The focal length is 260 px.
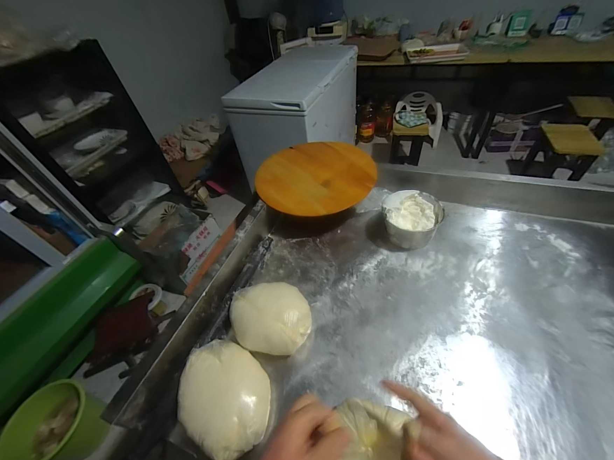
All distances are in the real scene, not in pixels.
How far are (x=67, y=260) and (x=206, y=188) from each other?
47.46 inches

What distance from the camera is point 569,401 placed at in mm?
442

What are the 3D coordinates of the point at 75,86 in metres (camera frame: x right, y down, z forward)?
(-1.139, -0.705, 1.281)

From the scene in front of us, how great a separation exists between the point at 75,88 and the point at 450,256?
1803 millimetres

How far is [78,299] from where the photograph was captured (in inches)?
44.82

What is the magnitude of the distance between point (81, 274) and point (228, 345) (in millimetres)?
1069

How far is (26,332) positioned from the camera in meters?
1.015

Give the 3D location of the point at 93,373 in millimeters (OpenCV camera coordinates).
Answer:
(-1087, 733, 1329)

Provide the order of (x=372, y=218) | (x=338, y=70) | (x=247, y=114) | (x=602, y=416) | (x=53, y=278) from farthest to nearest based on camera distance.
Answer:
(x=338, y=70), (x=247, y=114), (x=53, y=278), (x=372, y=218), (x=602, y=416)

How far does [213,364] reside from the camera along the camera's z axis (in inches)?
19.02

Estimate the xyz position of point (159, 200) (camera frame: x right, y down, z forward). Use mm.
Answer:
(-945, -192, 1668)

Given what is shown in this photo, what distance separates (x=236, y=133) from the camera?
161.2 centimetres

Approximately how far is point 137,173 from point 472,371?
74.36 inches

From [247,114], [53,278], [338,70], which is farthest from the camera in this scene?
[338,70]

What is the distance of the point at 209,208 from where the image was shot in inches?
88.57

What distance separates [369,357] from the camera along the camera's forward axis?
0.523m

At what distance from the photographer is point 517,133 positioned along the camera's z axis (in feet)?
6.934

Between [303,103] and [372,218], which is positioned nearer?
[372,218]

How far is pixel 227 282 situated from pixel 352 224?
391 mm

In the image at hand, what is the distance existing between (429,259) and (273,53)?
2502 mm

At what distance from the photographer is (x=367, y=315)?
580 mm

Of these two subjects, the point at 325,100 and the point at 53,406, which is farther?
the point at 325,100

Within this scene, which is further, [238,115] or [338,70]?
[338,70]
